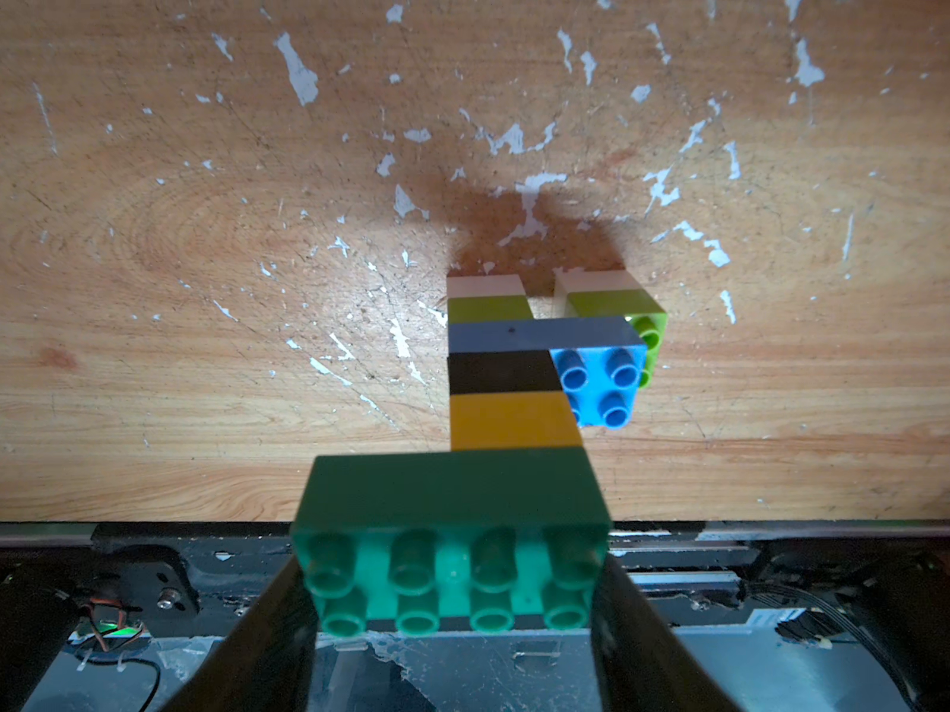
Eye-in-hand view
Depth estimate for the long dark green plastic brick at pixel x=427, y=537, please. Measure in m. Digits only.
0.077
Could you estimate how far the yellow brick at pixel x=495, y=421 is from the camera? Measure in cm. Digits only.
9.8
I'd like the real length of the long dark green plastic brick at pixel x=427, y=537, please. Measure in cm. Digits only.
6.0
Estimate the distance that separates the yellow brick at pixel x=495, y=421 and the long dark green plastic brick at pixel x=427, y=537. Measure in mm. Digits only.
31
